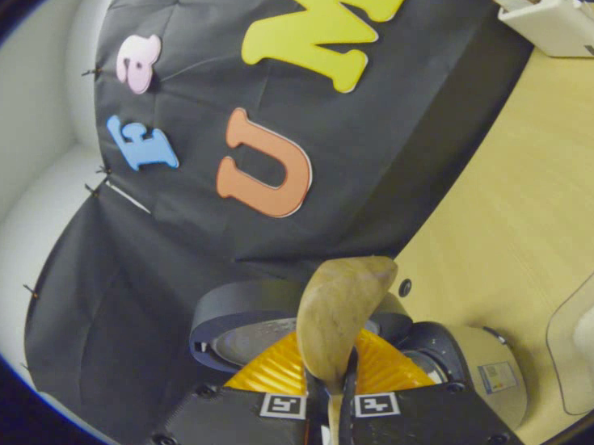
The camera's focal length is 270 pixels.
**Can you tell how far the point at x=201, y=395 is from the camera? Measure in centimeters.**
Around 6.3 cm.

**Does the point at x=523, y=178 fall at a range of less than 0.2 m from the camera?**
No.

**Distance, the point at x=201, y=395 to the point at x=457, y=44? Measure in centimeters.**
Around 70.9 cm.

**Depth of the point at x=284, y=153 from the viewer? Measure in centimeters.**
Around 68.1 cm.

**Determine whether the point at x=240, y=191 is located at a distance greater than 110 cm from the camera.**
No.

